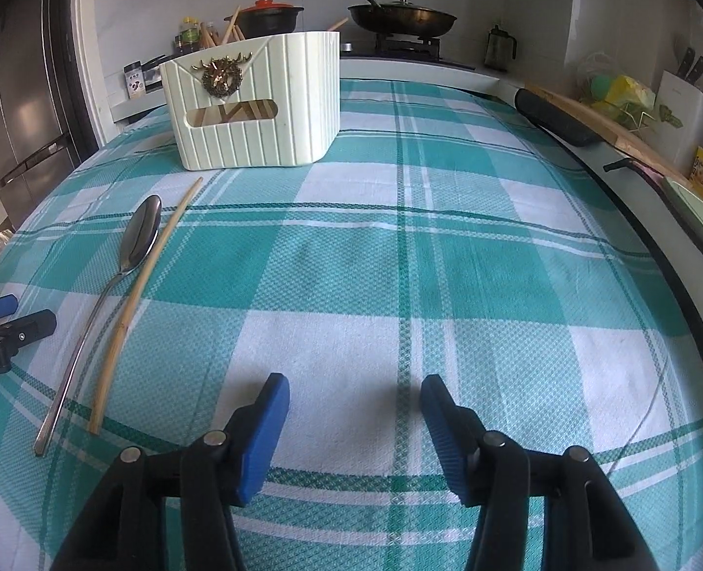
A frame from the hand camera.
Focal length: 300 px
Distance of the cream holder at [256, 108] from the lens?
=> Around 21.9 cm.
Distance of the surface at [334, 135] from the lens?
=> Around 30.4 cm.
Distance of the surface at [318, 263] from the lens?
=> Around 17.3 cm.
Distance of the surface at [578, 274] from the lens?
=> Around 17.1 cm.
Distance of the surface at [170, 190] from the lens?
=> Around 24.7 cm.
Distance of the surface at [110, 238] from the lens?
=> Around 20.1 cm.
